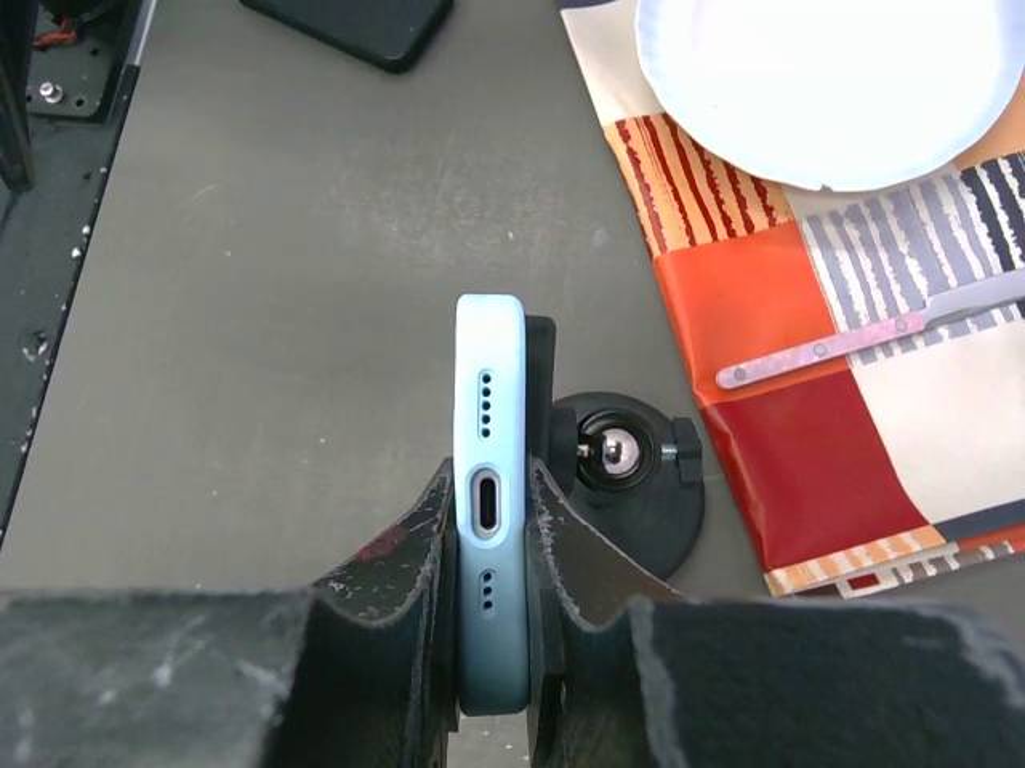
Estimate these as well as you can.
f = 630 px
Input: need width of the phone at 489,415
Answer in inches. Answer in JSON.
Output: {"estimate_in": 0.4}
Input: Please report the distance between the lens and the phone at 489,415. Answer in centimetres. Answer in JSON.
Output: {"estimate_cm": 10.2}
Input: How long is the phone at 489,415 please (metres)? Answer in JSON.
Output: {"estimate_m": 0.069}
